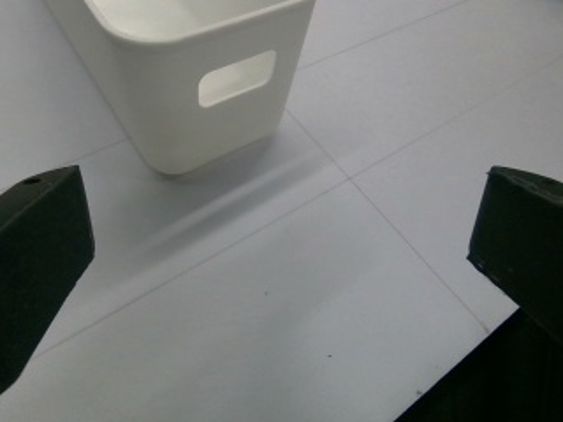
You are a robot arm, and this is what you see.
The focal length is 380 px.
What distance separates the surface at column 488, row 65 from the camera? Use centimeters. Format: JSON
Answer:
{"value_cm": 30.7}
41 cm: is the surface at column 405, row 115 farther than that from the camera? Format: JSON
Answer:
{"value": false}
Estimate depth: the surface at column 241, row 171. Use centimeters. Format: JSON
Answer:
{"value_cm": 22.4}
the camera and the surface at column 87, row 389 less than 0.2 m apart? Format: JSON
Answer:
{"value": true}
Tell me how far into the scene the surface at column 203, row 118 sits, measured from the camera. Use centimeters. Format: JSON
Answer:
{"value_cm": 18.1}
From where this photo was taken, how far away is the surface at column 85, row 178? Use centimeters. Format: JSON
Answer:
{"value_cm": 20.7}
